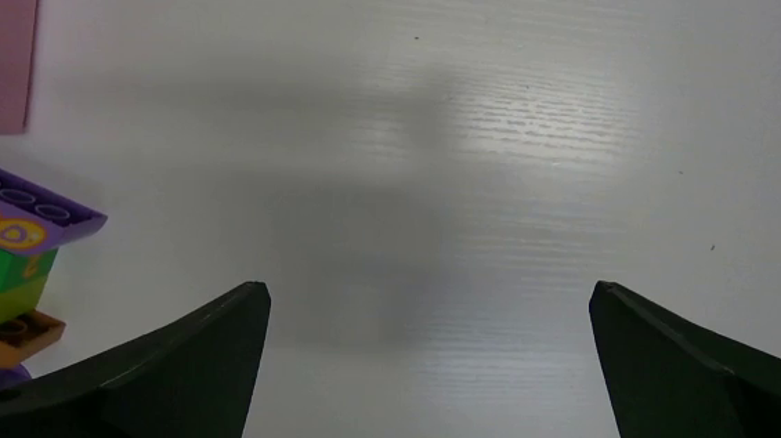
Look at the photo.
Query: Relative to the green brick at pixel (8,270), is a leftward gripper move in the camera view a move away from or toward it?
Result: toward
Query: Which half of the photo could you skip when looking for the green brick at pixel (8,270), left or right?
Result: right
